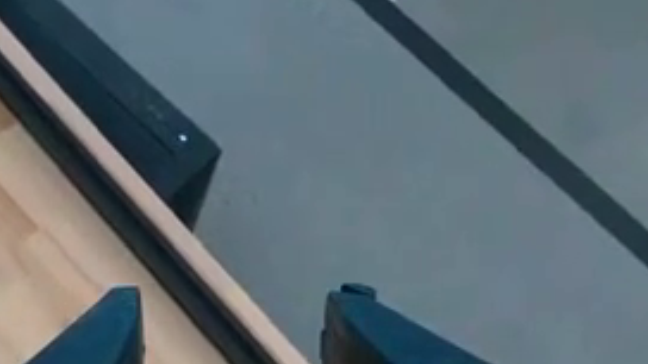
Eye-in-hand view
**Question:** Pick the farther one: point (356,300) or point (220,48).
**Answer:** Point (220,48).

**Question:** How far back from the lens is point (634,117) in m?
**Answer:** Roughly 1.83 m.

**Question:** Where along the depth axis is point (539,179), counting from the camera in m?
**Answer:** Roughly 1.68 m.

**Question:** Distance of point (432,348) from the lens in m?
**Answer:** Roughly 0.09 m.

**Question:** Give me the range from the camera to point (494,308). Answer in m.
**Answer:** Roughly 1.52 m.

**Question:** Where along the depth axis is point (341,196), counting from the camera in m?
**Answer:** Roughly 1.54 m.

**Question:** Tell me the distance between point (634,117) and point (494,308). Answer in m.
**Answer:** Roughly 0.59 m.

